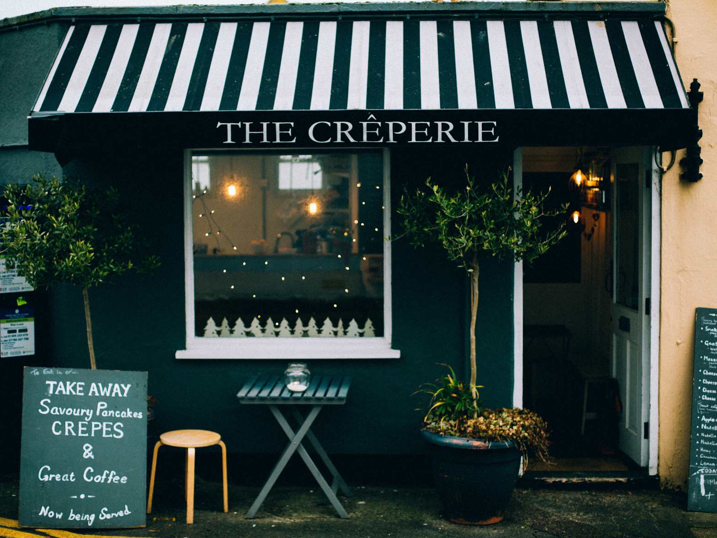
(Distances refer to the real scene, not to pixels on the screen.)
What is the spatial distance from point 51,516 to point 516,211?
3.83 metres

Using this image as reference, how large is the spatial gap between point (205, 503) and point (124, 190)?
2.66 metres

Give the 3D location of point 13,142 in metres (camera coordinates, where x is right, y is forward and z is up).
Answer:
(-3.10, 5.58, 1.13)

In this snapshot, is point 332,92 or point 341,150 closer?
point 332,92

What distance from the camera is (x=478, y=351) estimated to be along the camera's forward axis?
516cm

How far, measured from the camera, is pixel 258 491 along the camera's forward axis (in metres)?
5.09

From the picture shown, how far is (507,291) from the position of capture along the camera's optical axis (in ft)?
16.9

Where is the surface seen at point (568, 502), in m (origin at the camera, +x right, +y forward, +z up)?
(1.65, 4.87, -1.84)

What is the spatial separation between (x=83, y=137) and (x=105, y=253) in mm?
845

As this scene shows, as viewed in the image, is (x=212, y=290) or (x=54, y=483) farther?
(x=212, y=290)

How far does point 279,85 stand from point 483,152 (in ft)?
5.74

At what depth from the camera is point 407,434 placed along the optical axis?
17.1ft

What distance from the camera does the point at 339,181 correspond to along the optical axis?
5421 millimetres

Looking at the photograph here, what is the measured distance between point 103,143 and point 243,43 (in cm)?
136

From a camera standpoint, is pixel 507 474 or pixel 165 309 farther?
pixel 165 309

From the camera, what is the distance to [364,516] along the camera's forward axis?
462 cm

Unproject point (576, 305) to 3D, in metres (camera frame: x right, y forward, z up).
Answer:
(2.86, 8.14, -0.48)

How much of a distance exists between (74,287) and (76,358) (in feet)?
2.04

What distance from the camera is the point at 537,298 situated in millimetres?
8224

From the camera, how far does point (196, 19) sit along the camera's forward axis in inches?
199

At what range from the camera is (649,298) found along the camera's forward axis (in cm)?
510
